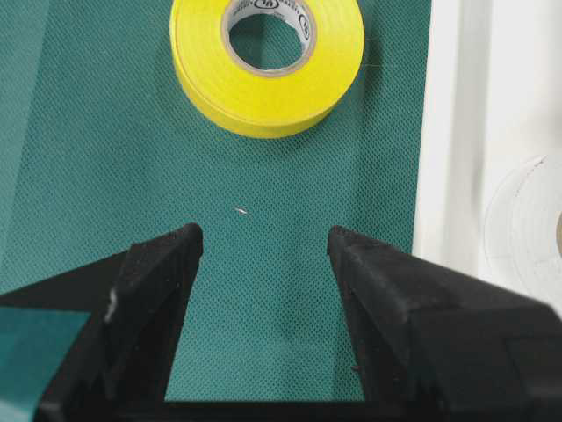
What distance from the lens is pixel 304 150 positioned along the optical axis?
0.758 feet

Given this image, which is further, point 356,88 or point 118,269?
point 356,88

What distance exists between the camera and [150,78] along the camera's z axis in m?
0.226

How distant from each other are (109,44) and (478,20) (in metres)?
0.154

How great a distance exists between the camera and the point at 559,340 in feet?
0.263

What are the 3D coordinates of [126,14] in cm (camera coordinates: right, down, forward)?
(-6.1, -8.2, 22.8)

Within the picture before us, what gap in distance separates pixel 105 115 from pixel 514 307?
17.7cm

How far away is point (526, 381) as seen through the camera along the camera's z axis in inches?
3.09

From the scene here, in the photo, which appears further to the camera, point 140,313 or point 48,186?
point 48,186

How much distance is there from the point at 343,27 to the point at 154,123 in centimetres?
8.2

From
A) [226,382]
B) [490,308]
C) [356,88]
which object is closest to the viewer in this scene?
[490,308]

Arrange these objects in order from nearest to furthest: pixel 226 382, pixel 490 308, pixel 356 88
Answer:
1. pixel 490 308
2. pixel 226 382
3. pixel 356 88

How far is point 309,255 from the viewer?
226 millimetres

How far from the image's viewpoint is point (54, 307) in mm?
89

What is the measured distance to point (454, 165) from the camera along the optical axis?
0.768ft

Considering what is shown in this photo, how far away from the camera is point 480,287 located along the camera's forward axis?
3.95 inches

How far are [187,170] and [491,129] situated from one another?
4.99 inches

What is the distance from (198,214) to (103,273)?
117mm

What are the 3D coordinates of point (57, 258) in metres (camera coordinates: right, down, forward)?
(-0.082, 0.015, 0.213)

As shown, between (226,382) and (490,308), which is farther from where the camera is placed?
(226,382)

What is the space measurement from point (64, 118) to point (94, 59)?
0.086ft

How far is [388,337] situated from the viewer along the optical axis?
108 millimetres

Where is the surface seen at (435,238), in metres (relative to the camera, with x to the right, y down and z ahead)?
(0.052, 0.006, 0.190)
